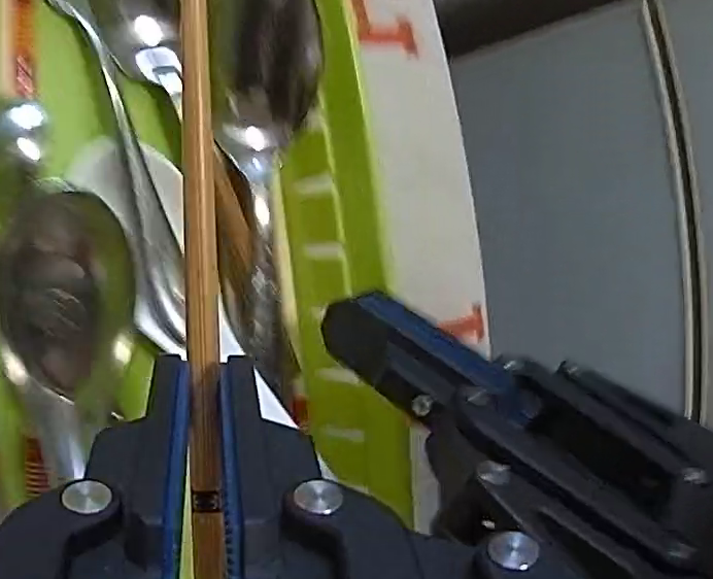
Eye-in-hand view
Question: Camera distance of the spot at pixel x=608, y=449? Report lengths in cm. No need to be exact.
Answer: About 15 cm

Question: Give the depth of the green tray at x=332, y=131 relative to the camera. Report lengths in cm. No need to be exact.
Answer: About 19 cm

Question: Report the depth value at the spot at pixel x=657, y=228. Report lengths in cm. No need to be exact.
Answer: About 54 cm

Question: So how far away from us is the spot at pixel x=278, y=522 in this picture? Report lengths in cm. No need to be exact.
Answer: About 8 cm

